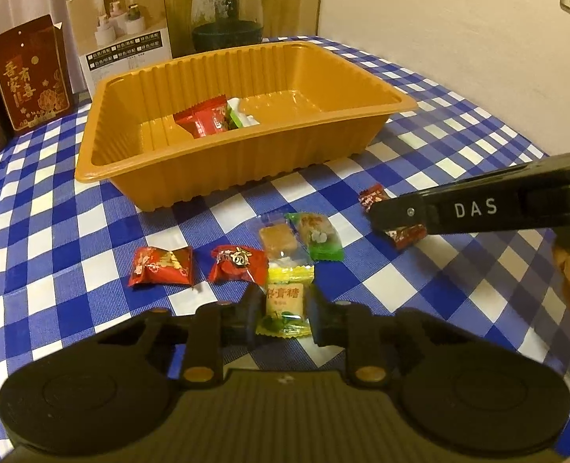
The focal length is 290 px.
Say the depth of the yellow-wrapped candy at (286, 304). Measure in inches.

approximately 5.6 inches

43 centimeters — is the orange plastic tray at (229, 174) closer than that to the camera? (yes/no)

yes

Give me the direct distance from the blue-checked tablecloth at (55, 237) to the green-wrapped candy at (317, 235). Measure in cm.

approximately 21.3 centimeters

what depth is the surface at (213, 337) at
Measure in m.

approximately 0.078 meters

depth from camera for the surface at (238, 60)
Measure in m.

approximately 0.316 meters

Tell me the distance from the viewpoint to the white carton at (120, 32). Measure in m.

approximately 0.280 meters

